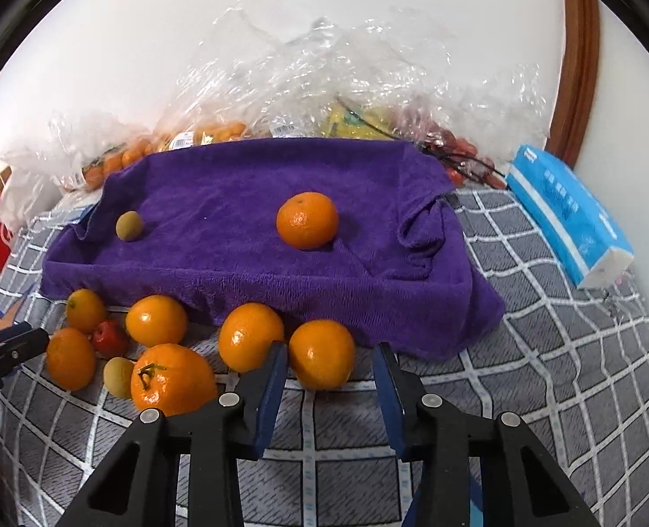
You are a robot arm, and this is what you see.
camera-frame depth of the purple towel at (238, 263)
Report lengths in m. 0.179 metres
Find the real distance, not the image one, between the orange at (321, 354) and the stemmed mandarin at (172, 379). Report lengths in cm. 6.5 centimetres
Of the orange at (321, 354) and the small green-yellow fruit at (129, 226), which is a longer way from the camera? The small green-yellow fruit
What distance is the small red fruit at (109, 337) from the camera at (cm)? 12.2 centimetres
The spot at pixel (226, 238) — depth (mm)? 200 millimetres
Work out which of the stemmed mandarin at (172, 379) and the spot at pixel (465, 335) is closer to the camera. The stemmed mandarin at (172, 379)
